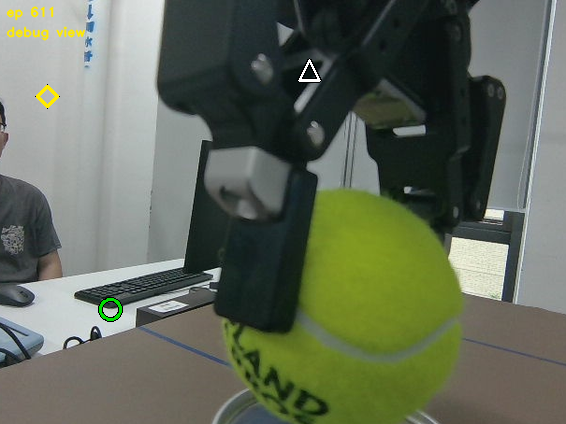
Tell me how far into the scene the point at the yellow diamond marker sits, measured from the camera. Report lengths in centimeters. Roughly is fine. 235
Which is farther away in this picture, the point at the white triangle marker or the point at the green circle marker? point at the green circle marker
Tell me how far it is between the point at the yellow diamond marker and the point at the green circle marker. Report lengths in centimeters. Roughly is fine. 173
